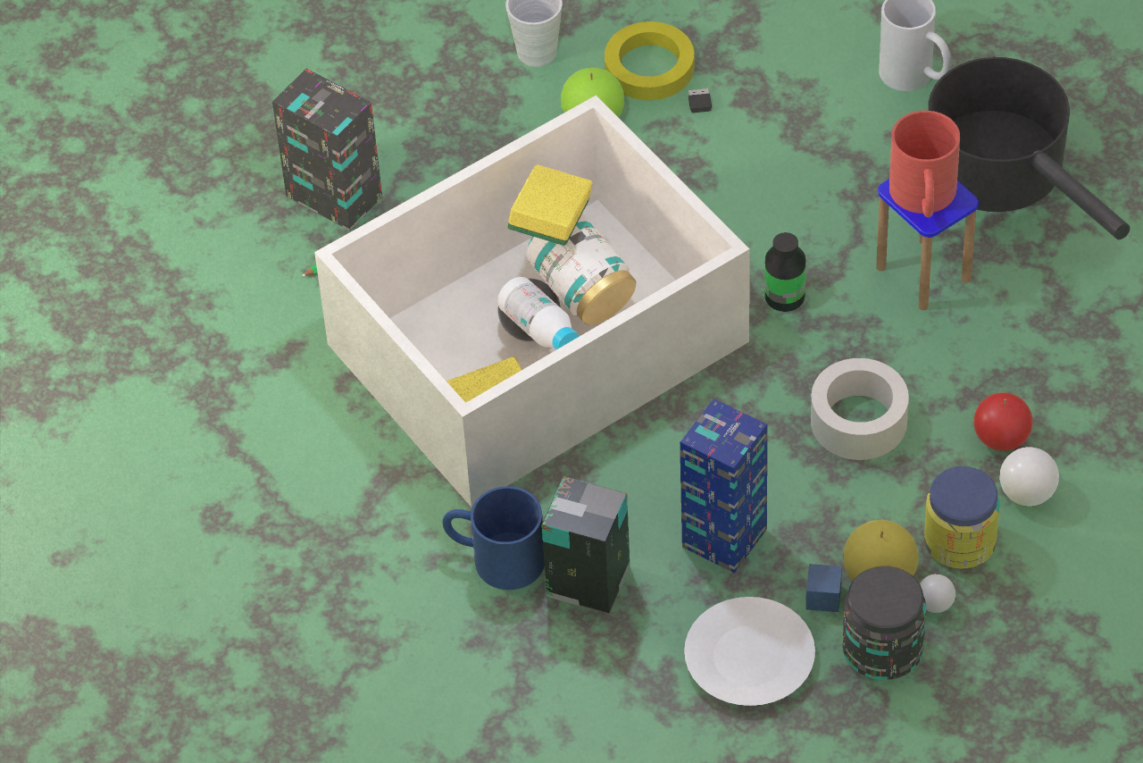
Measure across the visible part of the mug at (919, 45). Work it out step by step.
Physical size: about 8.2 cm
Endpoints: (880, 45), (946, 45)
Apparent size = 946 - 880 = 66 px
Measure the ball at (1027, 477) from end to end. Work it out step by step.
Physical size: about 6.5 cm
Endpoints: (1008, 497), (1049, 456)
Apparent size = sqrt((1049 - 1008)^2 + (497 - 456)^2) = 58 px
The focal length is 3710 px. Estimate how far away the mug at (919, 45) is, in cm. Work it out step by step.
Depth = focal length * physical size / apparent size = 3710 * 8.2 / 66 = 460.9 cm
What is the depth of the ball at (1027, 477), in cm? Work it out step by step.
Depth = focal length * physical size / apparent size = 3710 * 6.5 / 58 = 415.8 cm
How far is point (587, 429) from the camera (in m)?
4.286
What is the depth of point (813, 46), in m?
4.668
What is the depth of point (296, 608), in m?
4.165
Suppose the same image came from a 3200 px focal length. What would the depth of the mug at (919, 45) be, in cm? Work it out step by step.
Depth = focal length * physical size / apparent size = 3200 * 8.2 / 66 = 397.6 cm
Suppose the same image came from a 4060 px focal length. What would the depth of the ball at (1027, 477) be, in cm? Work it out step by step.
Depth = focal length * physical size / apparent size = 4060 * 6.5 / 58 = 455.0 cm
